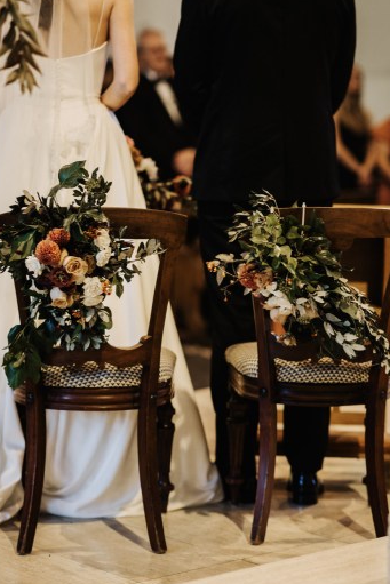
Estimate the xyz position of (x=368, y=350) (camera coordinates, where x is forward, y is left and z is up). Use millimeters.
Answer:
(3829, -537, -180)

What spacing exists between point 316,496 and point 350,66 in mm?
1554

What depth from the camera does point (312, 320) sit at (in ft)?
12.3

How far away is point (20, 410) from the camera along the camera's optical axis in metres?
4.17

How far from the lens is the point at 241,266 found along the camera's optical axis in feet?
12.3

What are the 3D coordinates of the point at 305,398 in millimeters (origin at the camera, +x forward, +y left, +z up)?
(3868, -346, -332)

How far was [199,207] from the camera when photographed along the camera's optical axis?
14.2ft

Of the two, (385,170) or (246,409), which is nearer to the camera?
(246,409)

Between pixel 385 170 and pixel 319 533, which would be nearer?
pixel 319 533

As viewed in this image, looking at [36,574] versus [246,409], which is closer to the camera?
[36,574]

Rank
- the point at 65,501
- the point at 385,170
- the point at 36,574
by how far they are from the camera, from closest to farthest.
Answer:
the point at 36,574, the point at 65,501, the point at 385,170

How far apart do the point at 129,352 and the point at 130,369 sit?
61 mm

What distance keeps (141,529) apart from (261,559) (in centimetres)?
48

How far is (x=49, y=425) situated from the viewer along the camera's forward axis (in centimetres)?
423

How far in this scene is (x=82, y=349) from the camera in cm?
370

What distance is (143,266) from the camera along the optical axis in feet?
14.3

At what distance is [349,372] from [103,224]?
2.95ft

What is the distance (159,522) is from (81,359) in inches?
22.3

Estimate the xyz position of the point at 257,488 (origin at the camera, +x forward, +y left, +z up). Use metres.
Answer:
(3.92, -0.20, -0.62)

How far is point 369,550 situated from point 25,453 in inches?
53.0

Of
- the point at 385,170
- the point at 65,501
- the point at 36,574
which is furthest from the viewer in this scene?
the point at 385,170

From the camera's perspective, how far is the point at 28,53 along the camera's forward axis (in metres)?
2.33

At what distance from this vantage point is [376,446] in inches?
154
